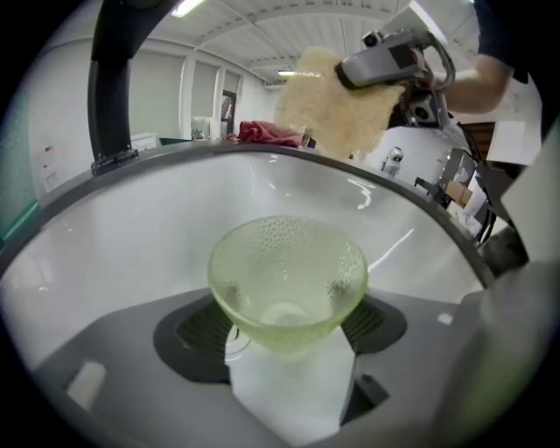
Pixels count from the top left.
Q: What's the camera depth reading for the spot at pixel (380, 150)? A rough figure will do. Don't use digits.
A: two hundred fifty-five centimetres
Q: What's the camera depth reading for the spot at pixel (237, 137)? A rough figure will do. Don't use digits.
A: twenty-four centimetres
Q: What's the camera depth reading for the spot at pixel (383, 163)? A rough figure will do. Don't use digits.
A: two hundred sixty-nine centimetres
